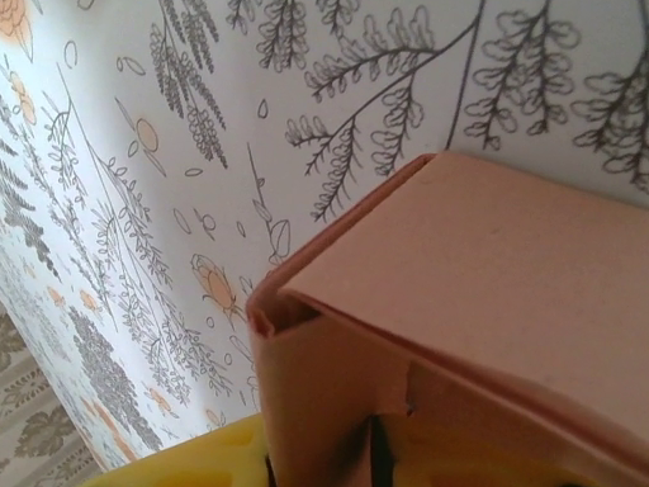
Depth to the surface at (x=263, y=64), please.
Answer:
3.7 inches from the camera.
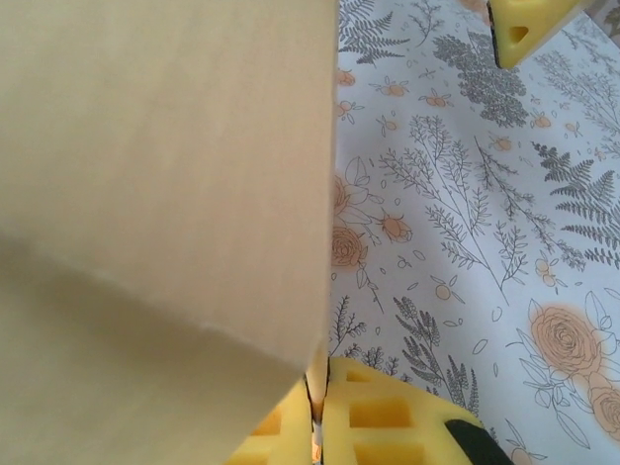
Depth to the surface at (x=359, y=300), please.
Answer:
8.4 inches from the camera.
